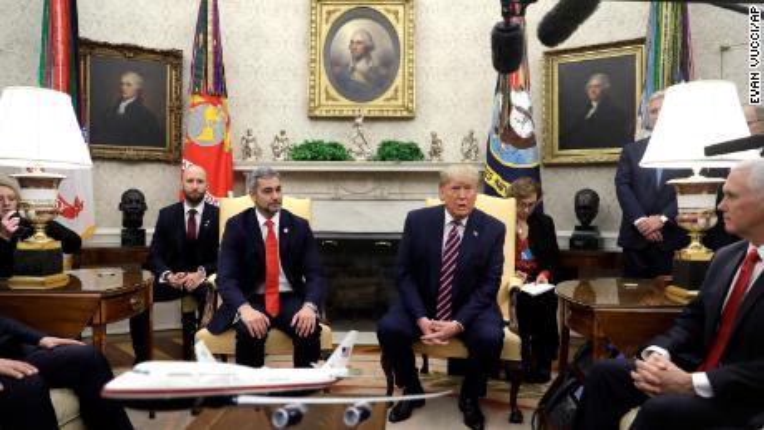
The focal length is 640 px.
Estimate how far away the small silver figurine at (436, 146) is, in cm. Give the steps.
Edge pixels: (435, 131), (432, 160)
Actual span ≈ 29.7 cm
Apparent span = √((435 - 432)² + (160 - 131)²) = 29 px
Distance = focal length × actual span / apparent span = 640 × 29.7 / 29 = 655.4 cm
